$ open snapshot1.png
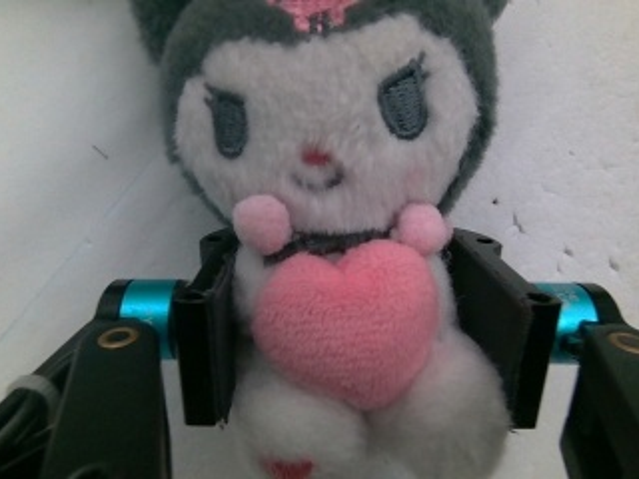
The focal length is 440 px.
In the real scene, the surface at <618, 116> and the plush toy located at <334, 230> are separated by 11.5 centimetres, point to point.
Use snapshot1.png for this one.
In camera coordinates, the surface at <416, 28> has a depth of 6.8 centimetres.
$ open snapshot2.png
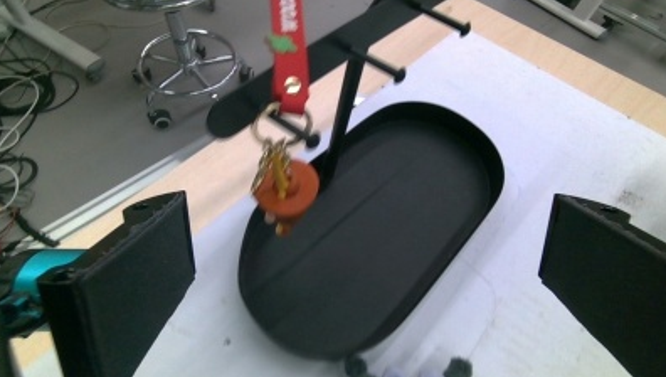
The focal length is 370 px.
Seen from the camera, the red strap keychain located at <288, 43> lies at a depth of 17.5 centimetres.
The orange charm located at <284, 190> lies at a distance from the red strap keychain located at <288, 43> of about 8.2 centimetres.
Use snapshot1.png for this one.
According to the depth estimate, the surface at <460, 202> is 12.3 centimetres from the camera.
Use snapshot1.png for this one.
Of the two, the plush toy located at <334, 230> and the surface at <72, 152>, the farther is the surface at <72, 152>.
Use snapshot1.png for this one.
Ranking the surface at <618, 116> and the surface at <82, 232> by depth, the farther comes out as the surface at <618, 116>.
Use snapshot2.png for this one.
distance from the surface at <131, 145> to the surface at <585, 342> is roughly 120.1 centimetres
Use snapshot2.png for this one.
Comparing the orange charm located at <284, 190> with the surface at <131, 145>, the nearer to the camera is the orange charm located at <284, 190>.
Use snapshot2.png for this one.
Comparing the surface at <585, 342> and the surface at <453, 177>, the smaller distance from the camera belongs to the surface at <585, 342>.
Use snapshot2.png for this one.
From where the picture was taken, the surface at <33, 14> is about 138.2 centimetres away.
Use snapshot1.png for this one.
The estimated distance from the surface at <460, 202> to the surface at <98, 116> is 10.2 centimetres.
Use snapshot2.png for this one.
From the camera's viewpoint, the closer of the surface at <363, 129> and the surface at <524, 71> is the surface at <363, 129>.
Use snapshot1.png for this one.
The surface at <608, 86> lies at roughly 13.2 centimetres from the camera.
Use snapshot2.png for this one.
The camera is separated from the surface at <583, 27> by 168.8 centimetres.
